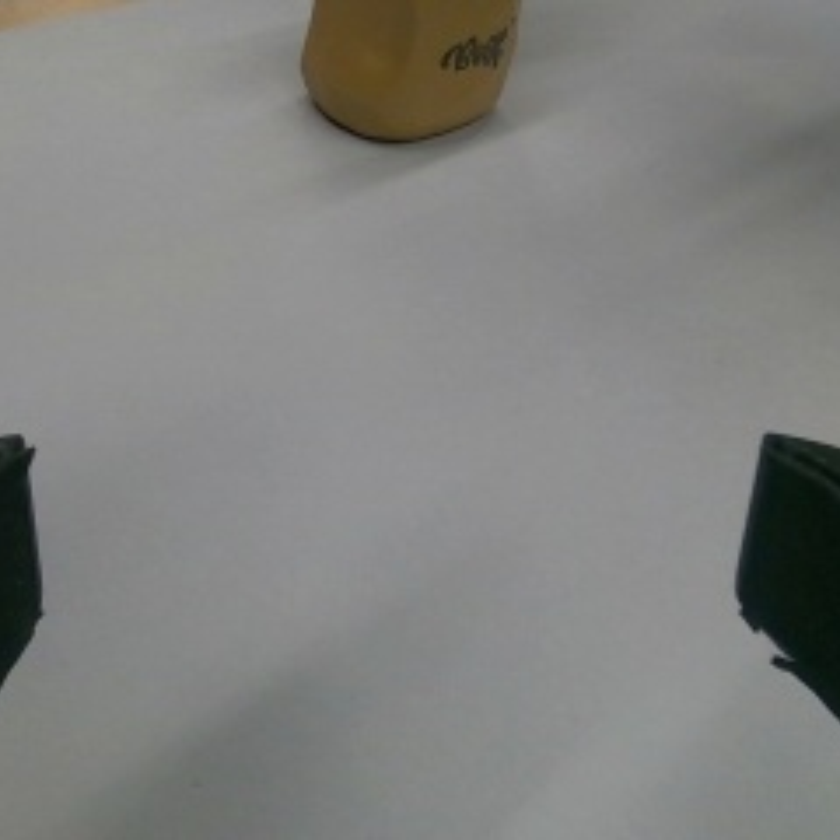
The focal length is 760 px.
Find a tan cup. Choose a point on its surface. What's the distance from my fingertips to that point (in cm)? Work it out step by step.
Where the fingertips would meet: at (373, 470), depth ~ 11.4 cm
Tan cup: at (407, 61), depth ~ 27.2 cm
Forward = object depth - fingertip depth = 27.2 - 11.4 = 15.8 cm
Right of the fingertips ~ 2.6 cm
Down from the fingertips ~ -13.7 cm
Distance = sqrt(forward**2 + right**2 + down**2) = sqrt(15.8**2 + 2.6**2 + (-13.7)**2) = 21.1 cm
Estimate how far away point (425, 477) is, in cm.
18.3
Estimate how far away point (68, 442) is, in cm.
18.5
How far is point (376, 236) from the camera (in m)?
0.253
